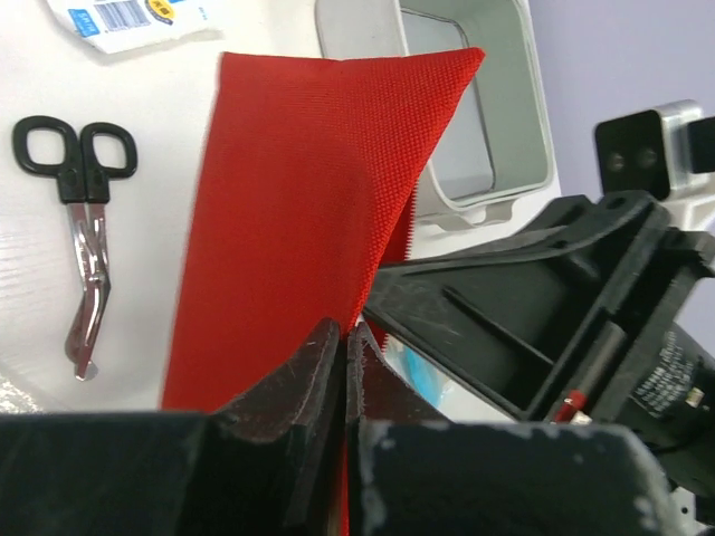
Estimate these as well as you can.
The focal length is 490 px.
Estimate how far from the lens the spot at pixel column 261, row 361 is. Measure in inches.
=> It's about 7in away.
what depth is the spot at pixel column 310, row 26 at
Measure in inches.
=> 16in.
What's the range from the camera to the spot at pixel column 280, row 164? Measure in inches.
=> Somewhere near 7in.
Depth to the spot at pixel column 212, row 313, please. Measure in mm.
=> Roughly 202mm.
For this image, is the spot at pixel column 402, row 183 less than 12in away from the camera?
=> yes
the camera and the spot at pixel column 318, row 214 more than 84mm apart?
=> yes
